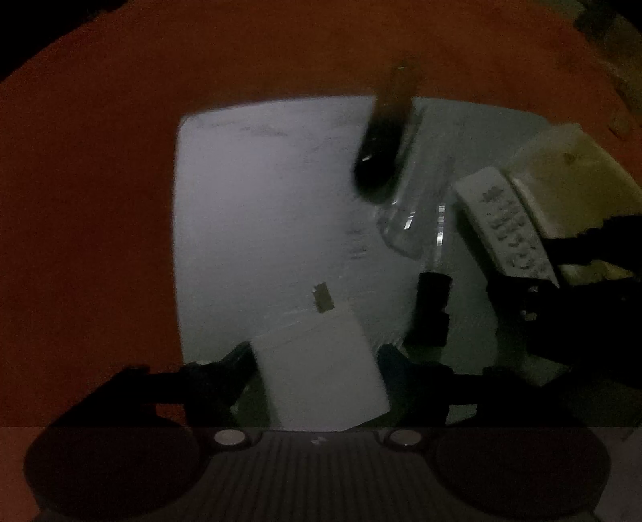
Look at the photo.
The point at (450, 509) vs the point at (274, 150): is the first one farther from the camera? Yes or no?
no
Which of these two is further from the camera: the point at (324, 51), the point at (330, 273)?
The point at (324, 51) lies farther out.
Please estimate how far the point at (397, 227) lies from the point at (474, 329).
3.4 inches
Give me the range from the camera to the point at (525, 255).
The camera is 6.3 inches from the point at (525, 255).
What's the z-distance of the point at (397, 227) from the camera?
It's 7.4 inches away.
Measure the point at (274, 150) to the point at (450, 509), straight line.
Straight line: 8.2 inches.
